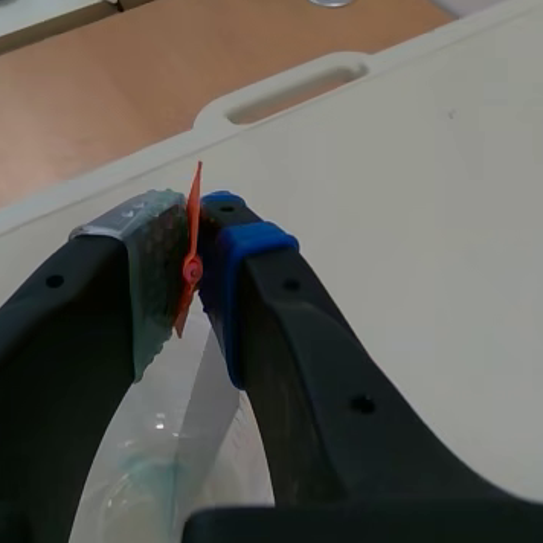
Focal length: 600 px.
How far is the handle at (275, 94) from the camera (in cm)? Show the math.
True size: about 12.8 cm
Opposite edges: (194, 128), (370, 56)
Apparent size = sqrt((370 - 194)^2 + (128 - 56)^2) = 190 px
Depth = focal length * true size / apparent size = 600 * 12.8 / 190 = 40.4 cm
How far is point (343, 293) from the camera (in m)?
0.296
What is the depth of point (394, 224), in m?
0.320
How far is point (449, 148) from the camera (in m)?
0.349
